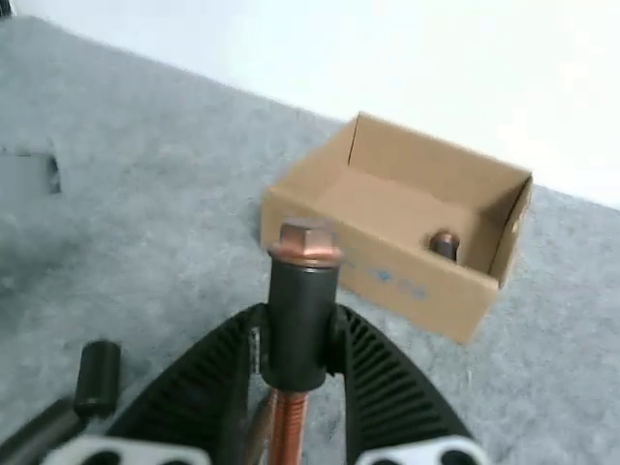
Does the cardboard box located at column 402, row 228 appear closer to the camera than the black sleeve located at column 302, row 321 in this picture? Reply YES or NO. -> NO
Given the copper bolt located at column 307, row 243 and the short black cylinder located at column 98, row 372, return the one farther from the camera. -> The short black cylinder
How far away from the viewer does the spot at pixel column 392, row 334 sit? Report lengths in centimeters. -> 26.3 centimeters
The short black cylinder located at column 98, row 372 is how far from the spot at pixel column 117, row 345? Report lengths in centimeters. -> 2.0 centimeters
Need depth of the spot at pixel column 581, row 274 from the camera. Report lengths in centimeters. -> 33.2 centimeters
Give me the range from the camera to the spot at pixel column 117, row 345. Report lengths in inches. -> 8.8 inches
